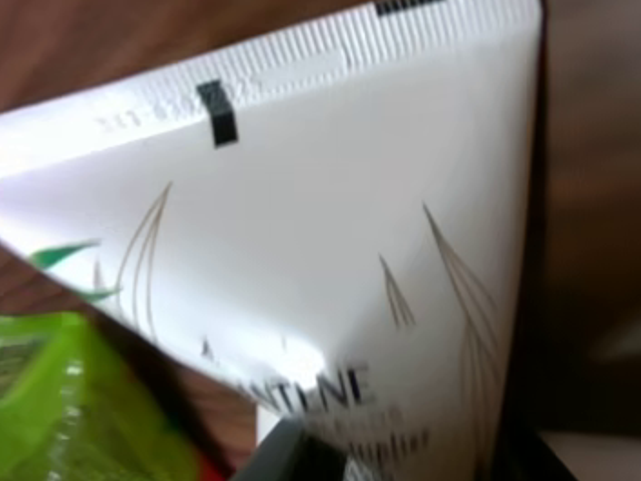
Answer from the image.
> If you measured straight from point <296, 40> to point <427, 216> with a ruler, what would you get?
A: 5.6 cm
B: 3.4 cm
B
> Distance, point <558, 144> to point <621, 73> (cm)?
1.2 cm
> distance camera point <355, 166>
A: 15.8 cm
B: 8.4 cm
B
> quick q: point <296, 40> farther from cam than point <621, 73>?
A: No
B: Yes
B
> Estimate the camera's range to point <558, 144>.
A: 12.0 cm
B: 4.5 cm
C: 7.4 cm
C
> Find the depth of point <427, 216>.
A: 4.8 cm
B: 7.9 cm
B
